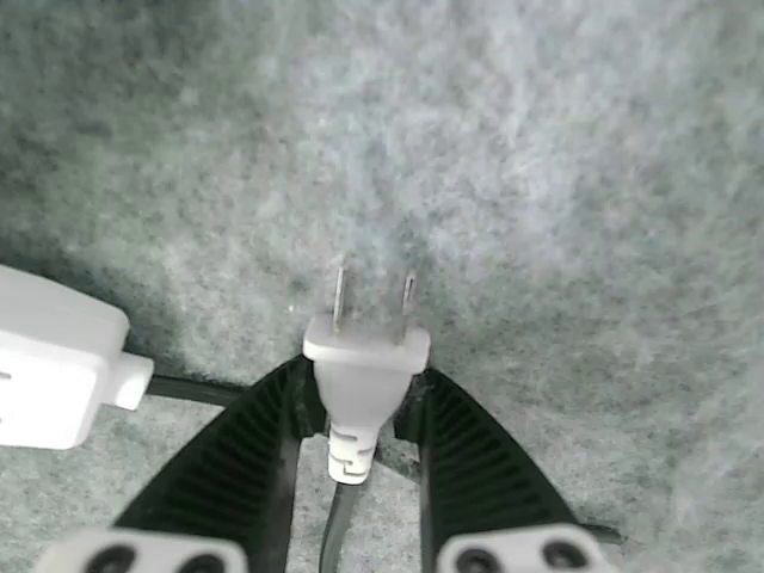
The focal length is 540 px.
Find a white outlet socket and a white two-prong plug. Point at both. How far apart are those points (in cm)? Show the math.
White outlet socket: pixel (54, 376), depth ≈ 10.4 cm
White two-prong plug: pixel (364, 349), depth ≈ 11.5 cm
Difference across the image ≈ 5.9 cm
Depth difference = 11.5 - 10.4 = 1.1 cm
Distance = √(difference across the image² + depth difference²) = √(5.9² + 1.1²) = 6.0 cm
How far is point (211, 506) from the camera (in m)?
0.09
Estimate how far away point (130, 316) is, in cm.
12.3
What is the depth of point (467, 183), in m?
0.10
